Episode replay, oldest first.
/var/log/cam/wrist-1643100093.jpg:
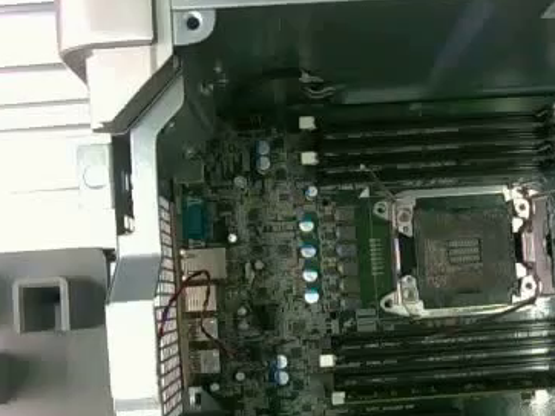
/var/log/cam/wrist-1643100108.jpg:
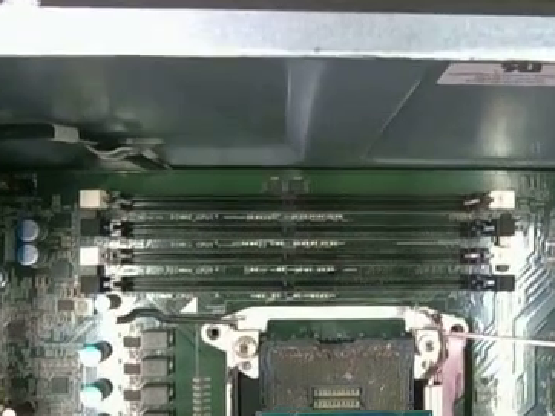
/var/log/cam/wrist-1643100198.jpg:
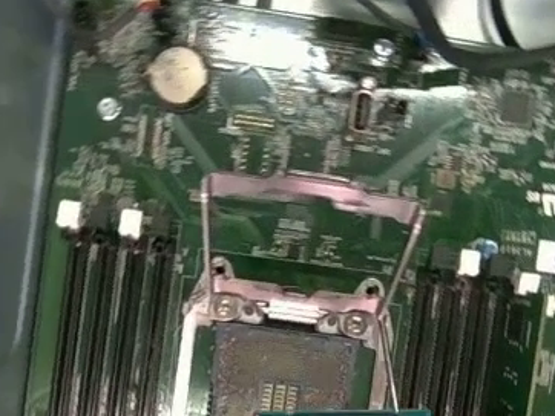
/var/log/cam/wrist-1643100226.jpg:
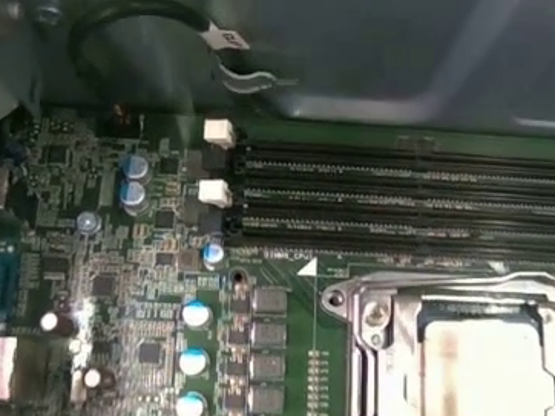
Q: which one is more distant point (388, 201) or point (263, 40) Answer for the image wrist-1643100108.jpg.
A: Point (388, 201).
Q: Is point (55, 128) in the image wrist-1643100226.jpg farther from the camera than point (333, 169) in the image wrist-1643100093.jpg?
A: Nope.
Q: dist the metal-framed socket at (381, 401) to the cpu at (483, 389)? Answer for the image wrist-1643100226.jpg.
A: 0.034 m.
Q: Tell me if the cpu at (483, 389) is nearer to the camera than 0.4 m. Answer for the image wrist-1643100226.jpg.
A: Yep.
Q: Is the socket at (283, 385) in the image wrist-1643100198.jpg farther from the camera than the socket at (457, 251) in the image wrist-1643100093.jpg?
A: Nope.
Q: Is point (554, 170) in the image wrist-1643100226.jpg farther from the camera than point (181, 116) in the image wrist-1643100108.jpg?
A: Yep.
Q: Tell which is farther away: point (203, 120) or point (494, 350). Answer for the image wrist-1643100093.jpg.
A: Point (494, 350).
